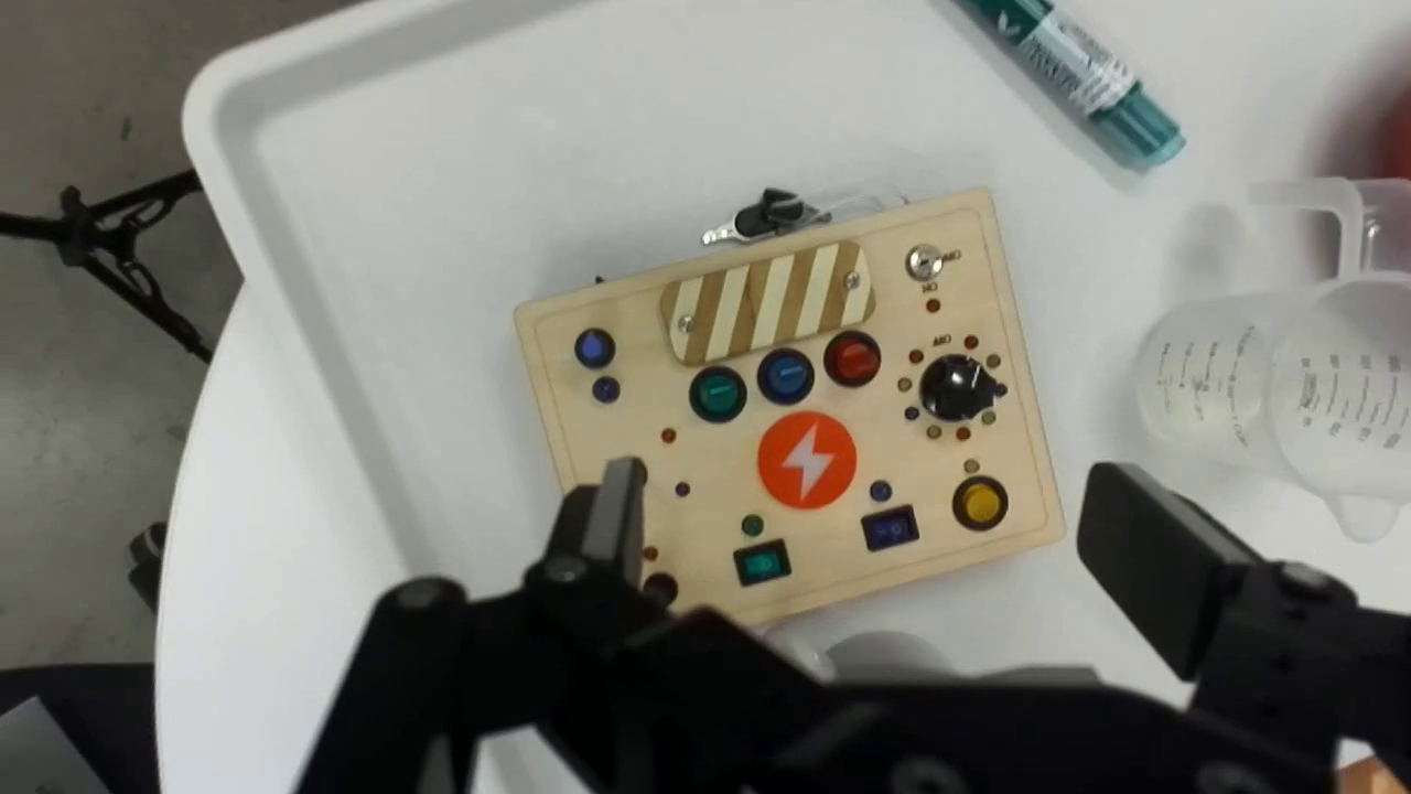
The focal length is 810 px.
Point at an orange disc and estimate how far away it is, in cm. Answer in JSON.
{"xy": [806, 444], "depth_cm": 31.3}
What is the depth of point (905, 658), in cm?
33.5
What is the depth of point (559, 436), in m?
0.313
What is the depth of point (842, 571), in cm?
31.9
